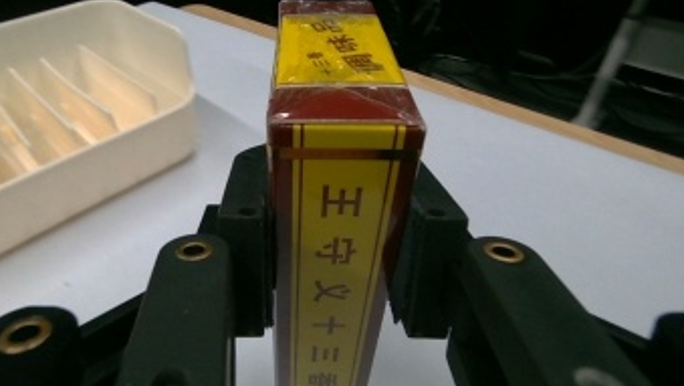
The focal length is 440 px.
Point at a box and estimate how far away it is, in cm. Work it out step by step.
Position in the image: (344, 190)
Endpoints: (273, 205), (406, 205)
Apparent size = 406 - 273 = 133 px
Physical size: about 2.4 cm
Depth = focal length * physical size / apparent size = 440 * 2.4 / 133 = 7.9 cm
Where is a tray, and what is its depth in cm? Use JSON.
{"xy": [11, 140], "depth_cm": 34.2}
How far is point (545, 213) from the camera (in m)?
0.28
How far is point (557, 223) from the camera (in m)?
0.27
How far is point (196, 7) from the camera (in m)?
0.67
